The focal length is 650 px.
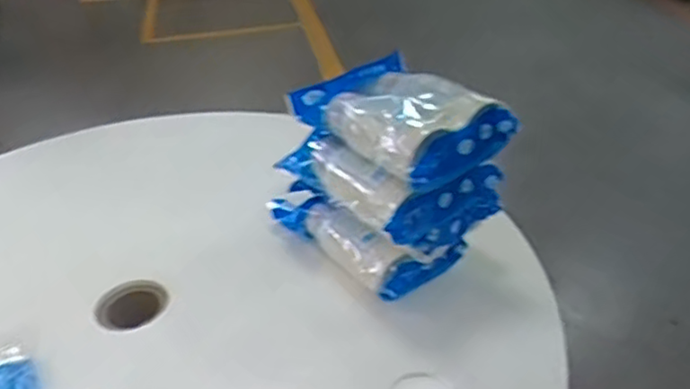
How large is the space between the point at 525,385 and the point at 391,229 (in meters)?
0.235

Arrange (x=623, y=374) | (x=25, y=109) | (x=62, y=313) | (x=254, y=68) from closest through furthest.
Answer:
1. (x=62, y=313)
2. (x=623, y=374)
3. (x=254, y=68)
4. (x=25, y=109)

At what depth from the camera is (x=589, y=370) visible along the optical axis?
54.56 inches

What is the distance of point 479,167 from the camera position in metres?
0.778

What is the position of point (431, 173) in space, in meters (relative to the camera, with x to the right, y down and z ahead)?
(0.094, -0.023, 0.712)

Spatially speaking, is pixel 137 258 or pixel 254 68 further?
pixel 254 68

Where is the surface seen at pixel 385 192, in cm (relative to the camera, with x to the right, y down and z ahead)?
(4.7, -0.2, 75.0)

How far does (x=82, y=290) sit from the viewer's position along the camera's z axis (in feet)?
2.985

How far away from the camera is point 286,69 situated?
167.4 cm

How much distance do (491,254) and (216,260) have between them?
0.385 metres

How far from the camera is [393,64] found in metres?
0.875

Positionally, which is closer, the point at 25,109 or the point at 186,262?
the point at 186,262

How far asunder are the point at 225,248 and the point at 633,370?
3.138 ft

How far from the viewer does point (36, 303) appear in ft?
2.967

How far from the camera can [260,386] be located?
2.448ft

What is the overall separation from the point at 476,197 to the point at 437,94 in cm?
14.9

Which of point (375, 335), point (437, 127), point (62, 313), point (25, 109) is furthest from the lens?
point (25, 109)

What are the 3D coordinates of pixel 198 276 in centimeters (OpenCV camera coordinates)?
(-20.1, 11.2, 89.8)

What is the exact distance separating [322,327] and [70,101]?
1318 millimetres

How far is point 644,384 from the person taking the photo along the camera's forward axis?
4.470 ft

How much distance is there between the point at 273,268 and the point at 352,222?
123mm

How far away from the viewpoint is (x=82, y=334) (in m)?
0.882
